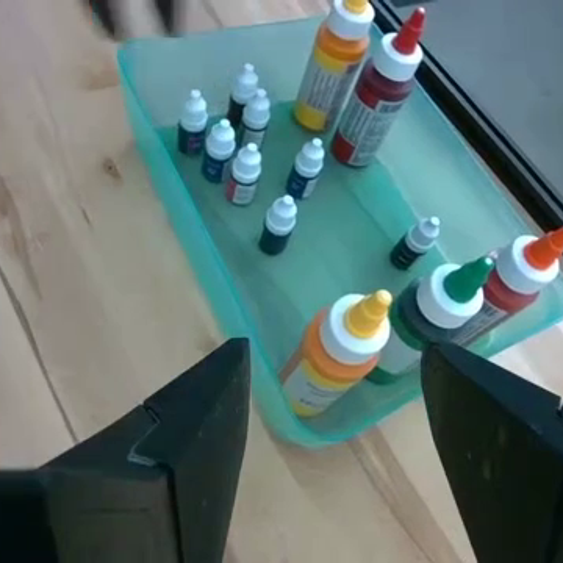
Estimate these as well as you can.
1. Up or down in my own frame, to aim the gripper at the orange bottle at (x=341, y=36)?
up
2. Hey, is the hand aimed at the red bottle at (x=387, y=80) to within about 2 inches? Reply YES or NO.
NO
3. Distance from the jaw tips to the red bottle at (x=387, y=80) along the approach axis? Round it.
24 centimetres
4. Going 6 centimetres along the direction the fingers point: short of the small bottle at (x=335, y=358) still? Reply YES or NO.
YES
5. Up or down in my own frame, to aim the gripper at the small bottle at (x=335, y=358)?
down
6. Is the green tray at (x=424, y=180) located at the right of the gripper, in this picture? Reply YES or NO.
YES
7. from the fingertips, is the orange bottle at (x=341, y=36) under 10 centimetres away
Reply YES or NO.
NO
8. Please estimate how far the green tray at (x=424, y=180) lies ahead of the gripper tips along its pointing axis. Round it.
27 centimetres
